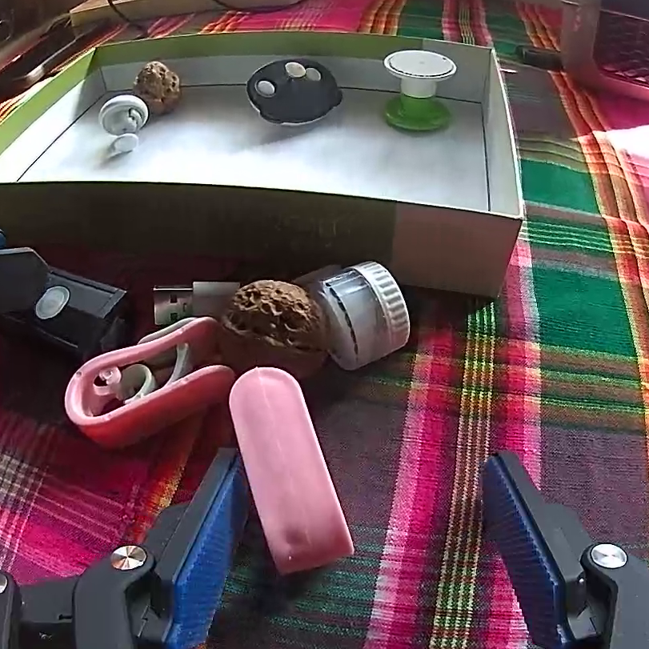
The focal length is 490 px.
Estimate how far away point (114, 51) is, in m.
0.239
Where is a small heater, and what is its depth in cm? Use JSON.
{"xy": [646, 12], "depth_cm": 22.1}
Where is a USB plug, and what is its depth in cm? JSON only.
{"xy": [182, 300], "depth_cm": 13.9}
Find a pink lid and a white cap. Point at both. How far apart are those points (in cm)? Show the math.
Pink lid: pixel (290, 468), depth ≈ 10.4 cm
White cap: pixel (366, 312), depth ≈ 12.8 cm
Difference in the image plane ≈ 3.9 cm
Depth difference = 12.8 - 10.4 = 2.4 cm
Straight-line distance = √(difference in the image plane² + depth difference²) = √(3.9² + 2.4²) = 4.6 cm
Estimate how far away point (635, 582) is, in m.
0.065
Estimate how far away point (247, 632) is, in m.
0.101
